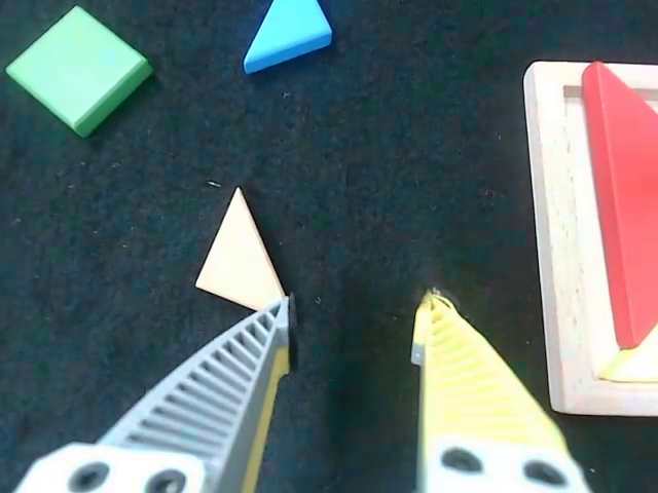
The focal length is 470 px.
Carrying the green square to the small cream triangle seen at (x=236, y=272) means a horizontal move to the right in the frame.
Vertical direction in the photo, the blue triangle seen at (x=295, y=30) to the small cream triangle seen at (x=236, y=272): down.
If the blue triangle seen at (x=295, y=30) were picked up and set down at the green square, it would have traveled across the image to the left.
